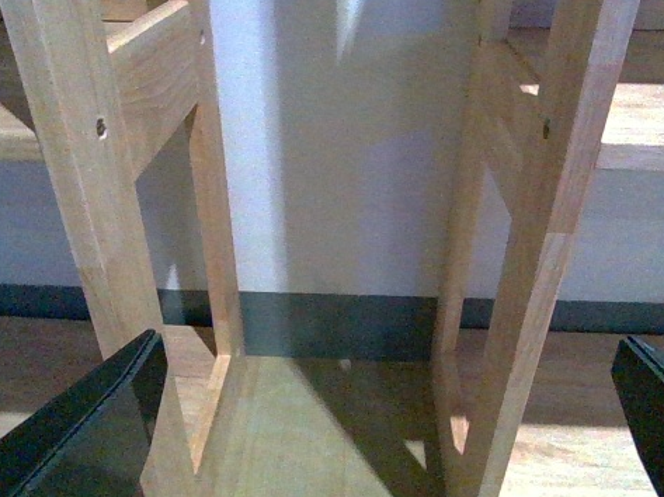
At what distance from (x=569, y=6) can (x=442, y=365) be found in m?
0.487

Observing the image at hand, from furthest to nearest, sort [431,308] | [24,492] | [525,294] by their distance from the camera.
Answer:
[431,308] > [525,294] > [24,492]

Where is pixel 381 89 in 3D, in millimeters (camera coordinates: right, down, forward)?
(49, -160, 559)

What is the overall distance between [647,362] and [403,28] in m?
0.493

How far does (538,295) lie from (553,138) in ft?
0.328

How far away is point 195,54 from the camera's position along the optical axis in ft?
1.544

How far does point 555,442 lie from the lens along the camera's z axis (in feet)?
1.962

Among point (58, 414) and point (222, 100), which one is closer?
point (58, 414)

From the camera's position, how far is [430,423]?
702 mm

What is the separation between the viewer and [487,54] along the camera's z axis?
0.472 meters

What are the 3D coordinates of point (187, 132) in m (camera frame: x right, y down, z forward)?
(-0.135, -0.108, 0.523)

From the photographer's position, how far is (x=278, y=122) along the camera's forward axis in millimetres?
583

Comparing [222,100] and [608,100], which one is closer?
[608,100]

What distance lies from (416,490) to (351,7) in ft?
1.693

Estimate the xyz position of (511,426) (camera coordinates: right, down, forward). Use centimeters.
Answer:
(13.5, 13.4, 42.2)

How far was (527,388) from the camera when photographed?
0.399 m

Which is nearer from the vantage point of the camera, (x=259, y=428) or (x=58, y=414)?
(x=58, y=414)

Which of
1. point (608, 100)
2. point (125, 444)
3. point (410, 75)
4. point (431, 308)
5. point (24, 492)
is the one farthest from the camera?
point (431, 308)

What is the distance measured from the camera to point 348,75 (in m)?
0.554

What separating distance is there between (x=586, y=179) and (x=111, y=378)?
0.280m

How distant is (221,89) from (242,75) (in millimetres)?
26

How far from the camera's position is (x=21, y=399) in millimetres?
648

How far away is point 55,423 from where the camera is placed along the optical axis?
74 mm
